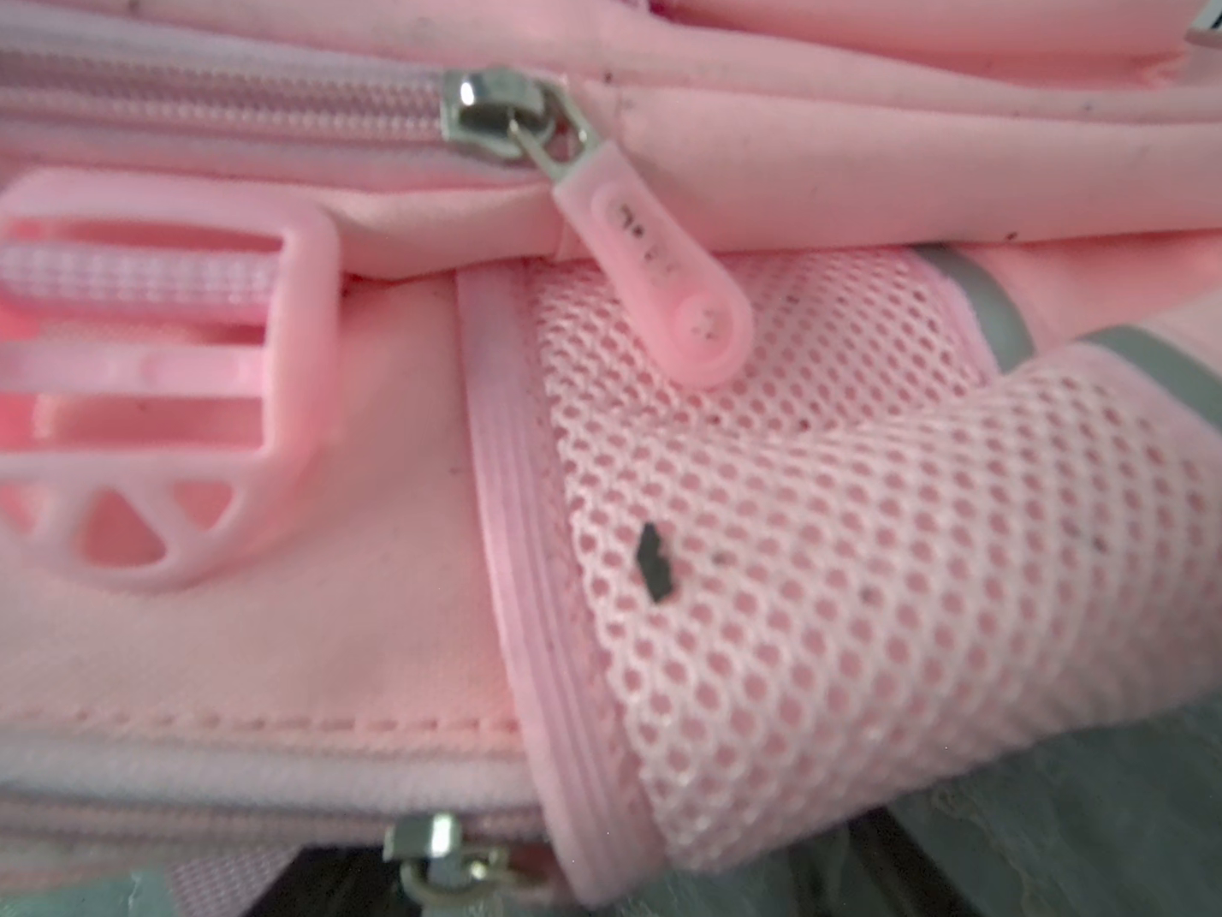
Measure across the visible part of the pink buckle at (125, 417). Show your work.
Physical span ≈ 4.1 cm
Edges: (112, 586), (145, 176)
Span in the image = √((145 - 112)² + (586 - 176)²) = 411 px
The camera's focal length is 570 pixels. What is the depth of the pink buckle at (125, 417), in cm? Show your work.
Distance from the camera = focal length × physical span / span in the image = 570 × 4.1 / 411 = 5.7 cm
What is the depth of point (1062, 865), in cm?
12.6
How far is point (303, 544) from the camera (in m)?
0.061
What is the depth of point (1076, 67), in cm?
9.8
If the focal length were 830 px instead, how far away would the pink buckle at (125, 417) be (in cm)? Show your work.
Distance from the camera = focal length × physical span / span in the image = 830 × 4.1 / 411 = 8.3 cm
